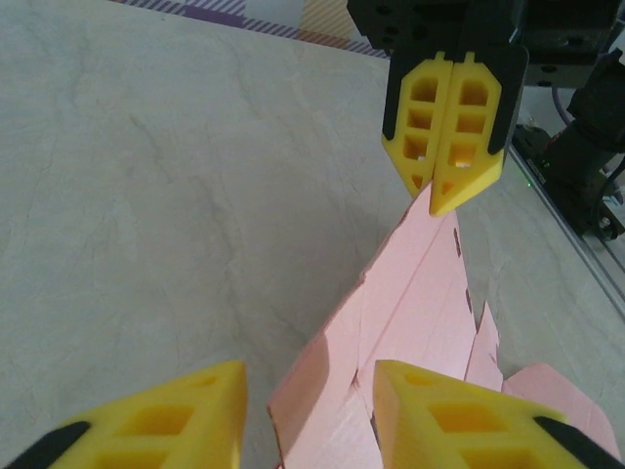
How much distance separates the camera from the card at pixel (420, 283) in inches?
Answer:
7.0 inches.
Am I right that pixel (230, 426) is closer to the camera than pixel (258, 339), or not? Answer yes or no.
Answer:
yes
Quick one: pixel (337, 215) nearer the lens than pixel (397, 249)? Answer yes or no.
Answer:
no
Compute the depth of pixel (31, 117) in camera coordinates. (in inches)
Answer:
12.9 inches from the camera.
Can you tell how far pixel (155, 281) is from the camera in inches?
Answer:
About 10.3 inches from the camera.
What's the depth to pixel (158, 422) in inches?
Answer:
Estimated at 2.8 inches.
